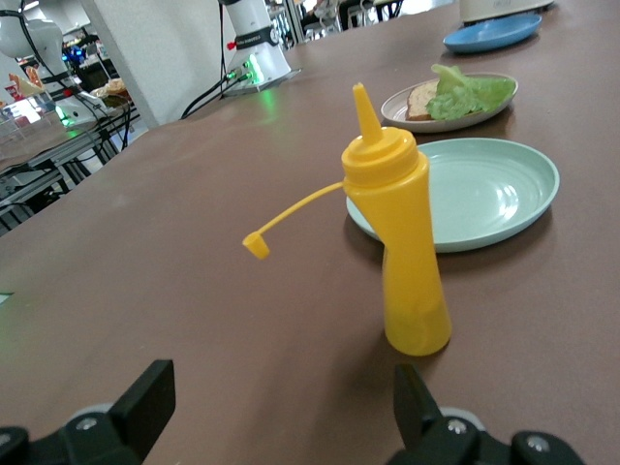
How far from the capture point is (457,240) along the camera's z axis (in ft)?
0.967

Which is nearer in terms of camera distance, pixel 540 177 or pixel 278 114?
pixel 540 177

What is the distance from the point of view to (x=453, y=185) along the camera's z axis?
0.397 metres

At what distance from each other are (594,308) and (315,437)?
199 millimetres

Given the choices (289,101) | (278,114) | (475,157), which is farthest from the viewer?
(289,101)

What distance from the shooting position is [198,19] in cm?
137.7

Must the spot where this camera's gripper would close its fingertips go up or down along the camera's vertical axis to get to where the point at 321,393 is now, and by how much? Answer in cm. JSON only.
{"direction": "down", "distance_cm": 4.6}

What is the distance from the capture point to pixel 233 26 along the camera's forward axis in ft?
3.569

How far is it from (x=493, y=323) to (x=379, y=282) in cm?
9.5

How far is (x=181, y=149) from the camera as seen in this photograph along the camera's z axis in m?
0.826

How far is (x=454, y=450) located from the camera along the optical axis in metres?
0.094

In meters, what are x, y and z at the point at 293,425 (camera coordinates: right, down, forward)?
(-0.012, 0.121, 0.236)

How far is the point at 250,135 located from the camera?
2.536 ft

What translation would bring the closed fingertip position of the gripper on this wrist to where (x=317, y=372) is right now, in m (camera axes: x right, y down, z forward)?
(0.014, 0.037, 0.099)

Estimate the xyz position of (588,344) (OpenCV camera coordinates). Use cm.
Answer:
(16.8, 6.7, 22.6)

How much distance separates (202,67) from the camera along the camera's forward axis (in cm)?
139.4

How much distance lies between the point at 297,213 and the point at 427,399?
13.74 inches

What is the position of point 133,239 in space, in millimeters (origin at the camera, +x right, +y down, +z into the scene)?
(-252, 8, 525)

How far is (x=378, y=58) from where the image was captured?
1.011 m

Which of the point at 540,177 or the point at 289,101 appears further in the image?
the point at 289,101

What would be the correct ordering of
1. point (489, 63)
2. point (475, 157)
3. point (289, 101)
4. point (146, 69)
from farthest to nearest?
point (146, 69) → point (289, 101) → point (489, 63) → point (475, 157)

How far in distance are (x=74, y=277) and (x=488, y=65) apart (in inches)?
30.84

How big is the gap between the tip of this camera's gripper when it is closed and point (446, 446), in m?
0.082

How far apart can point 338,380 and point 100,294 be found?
0.319 m

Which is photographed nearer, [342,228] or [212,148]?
[342,228]

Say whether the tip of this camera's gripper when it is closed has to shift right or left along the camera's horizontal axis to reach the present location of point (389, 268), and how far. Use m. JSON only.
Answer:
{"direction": "right", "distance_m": 0.054}

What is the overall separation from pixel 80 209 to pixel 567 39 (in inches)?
38.11
